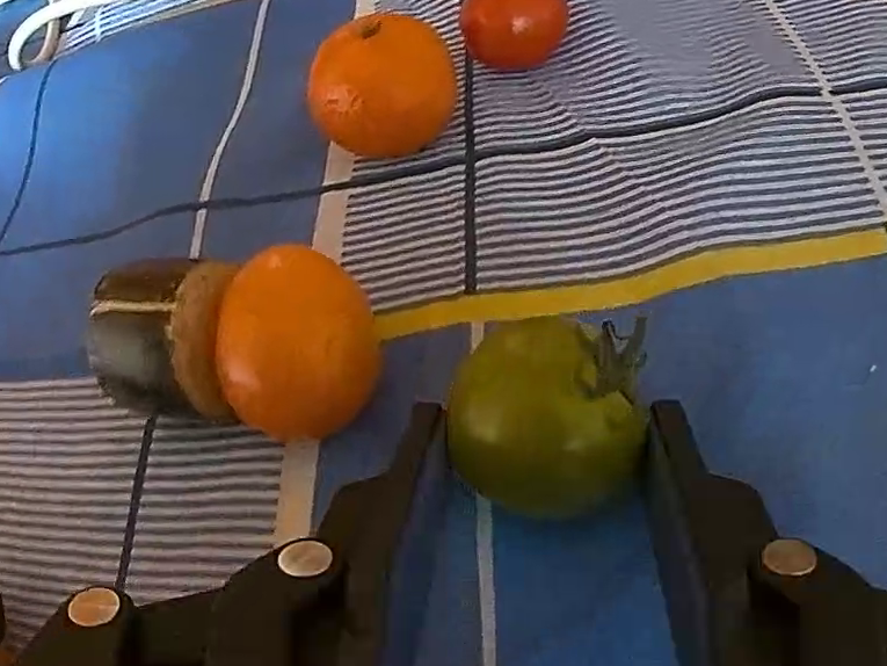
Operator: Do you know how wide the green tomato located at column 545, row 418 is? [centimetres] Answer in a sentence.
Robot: The green tomato located at column 545, row 418 has a width of 3.2 cm.
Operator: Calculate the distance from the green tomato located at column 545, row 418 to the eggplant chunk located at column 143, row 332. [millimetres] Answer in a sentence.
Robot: In the real scene, the green tomato located at column 545, row 418 and the eggplant chunk located at column 143, row 332 are separated by 79 mm, point to point.
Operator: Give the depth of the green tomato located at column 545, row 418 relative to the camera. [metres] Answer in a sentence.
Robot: From where the picture was taken, the green tomato located at column 545, row 418 is about 0.103 m away.
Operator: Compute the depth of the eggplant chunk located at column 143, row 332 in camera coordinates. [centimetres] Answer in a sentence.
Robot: In camera coordinates, the eggplant chunk located at column 143, row 332 has a depth of 12.1 cm.
